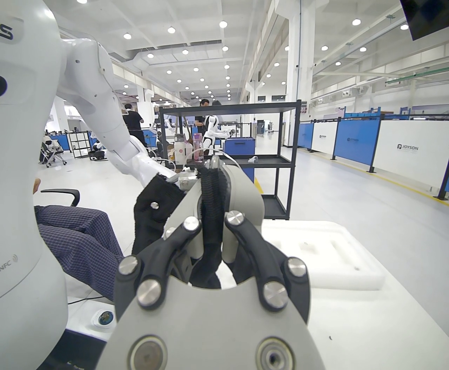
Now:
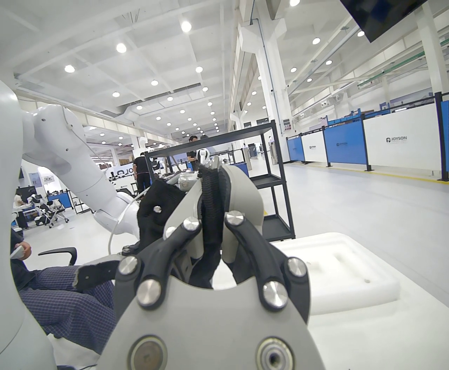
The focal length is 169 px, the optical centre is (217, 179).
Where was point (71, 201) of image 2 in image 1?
[70, 145]
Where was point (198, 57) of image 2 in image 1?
[225, 10]
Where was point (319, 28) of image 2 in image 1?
[362, 9]
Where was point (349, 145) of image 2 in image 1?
[360, 143]
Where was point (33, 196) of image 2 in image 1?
hidden
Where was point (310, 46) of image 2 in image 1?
[349, 26]
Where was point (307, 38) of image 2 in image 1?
[348, 16]
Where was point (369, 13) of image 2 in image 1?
[419, 8]
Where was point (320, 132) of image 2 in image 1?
[335, 123]
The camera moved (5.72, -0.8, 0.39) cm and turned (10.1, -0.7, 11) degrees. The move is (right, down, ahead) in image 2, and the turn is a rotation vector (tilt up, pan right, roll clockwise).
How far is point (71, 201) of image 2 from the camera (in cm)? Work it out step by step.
Same point in image 1: (70, 145)
Lens distortion: too large to triangulate
Depth ≈ 481.2 cm
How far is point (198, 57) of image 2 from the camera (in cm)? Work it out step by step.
Same point in image 1: (225, 10)
Lens distortion: too large to triangulate
Depth ≈ 453.3 cm
